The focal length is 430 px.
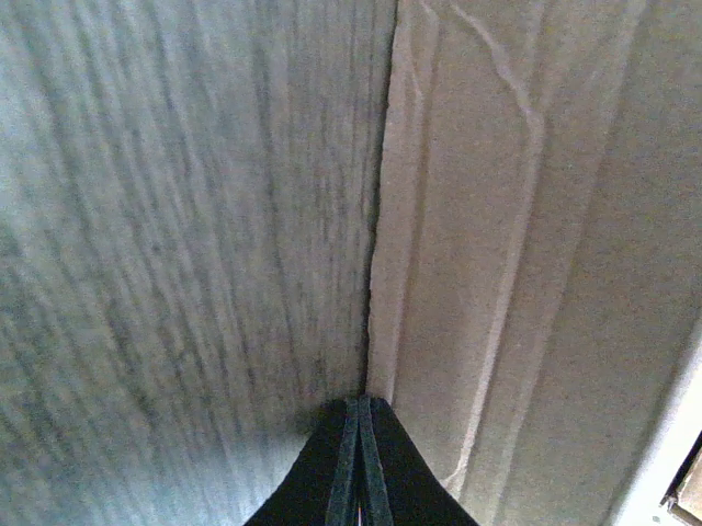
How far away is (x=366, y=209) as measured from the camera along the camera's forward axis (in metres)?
0.078

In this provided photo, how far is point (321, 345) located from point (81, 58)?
0.059 metres

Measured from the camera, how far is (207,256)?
63 millimetres

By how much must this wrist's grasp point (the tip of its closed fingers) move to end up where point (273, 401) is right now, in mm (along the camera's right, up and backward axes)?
(-16, 9, 13)

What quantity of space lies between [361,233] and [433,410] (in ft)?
0.121

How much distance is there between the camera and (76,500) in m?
0.063

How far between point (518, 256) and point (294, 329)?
0.041m

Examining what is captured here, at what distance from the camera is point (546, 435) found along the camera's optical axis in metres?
0.068

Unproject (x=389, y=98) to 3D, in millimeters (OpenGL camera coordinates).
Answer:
(6, 28, -70)

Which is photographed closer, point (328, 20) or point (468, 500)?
point (328, 20)

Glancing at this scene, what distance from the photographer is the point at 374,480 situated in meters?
0.062

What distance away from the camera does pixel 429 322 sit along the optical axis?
0.077 meters

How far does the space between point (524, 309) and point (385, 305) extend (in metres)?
0.027

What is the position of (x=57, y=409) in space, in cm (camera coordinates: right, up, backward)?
(-4.0, -1.9, -5.7)

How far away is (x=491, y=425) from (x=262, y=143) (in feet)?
0.199

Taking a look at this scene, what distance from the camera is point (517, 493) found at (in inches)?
3.00

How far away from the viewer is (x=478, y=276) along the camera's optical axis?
0.223ft

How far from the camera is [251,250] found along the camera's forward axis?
6.7 centimetres

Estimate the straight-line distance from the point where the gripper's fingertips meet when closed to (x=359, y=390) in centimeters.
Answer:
0.7

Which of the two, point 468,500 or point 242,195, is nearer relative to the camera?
point 242,195

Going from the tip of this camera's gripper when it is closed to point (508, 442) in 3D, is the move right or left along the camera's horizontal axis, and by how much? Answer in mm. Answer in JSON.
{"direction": "right", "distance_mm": 26}

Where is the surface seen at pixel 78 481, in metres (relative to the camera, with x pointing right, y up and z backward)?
(-0.040, -0.031, -0.062)

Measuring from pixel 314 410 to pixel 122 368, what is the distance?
1.63 inches
